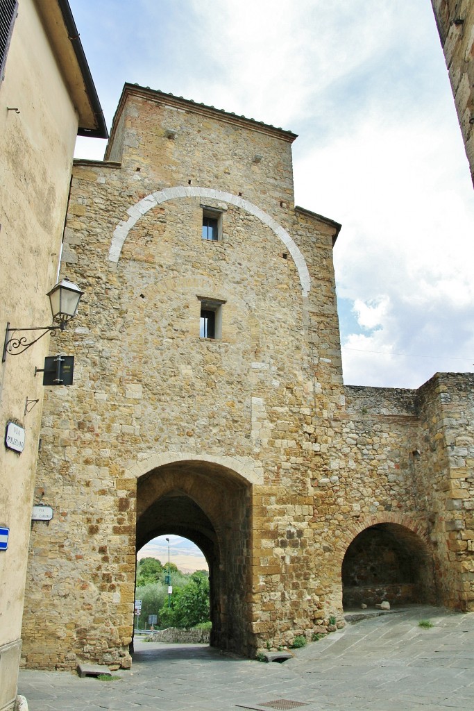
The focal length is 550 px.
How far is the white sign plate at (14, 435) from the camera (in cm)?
547.9
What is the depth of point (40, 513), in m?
7.961
